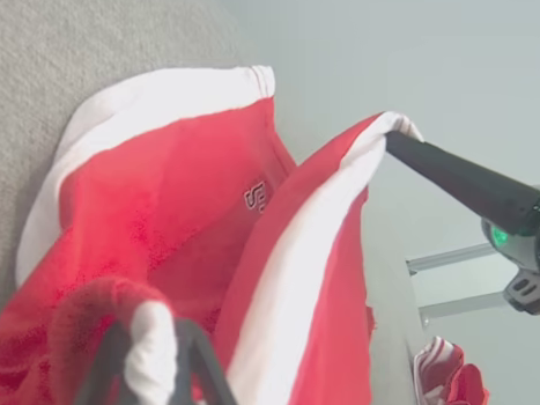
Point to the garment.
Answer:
[165, 191]

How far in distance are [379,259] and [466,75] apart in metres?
0.454

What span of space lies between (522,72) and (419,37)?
189 mm

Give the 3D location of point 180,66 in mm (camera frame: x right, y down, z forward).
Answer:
(-41, -61, 266)

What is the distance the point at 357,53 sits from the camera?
83.9cm

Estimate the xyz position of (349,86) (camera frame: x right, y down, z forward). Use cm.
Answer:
(10.8, -16.4, 89.3)

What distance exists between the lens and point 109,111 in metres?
0.194

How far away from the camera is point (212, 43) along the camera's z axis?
0.323 m

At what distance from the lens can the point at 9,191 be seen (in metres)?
0.146

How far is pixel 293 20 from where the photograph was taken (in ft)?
2.534

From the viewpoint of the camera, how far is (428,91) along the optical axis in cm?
92.9

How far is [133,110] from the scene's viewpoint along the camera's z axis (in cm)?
20.5

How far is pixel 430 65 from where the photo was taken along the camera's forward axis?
0.883 meters
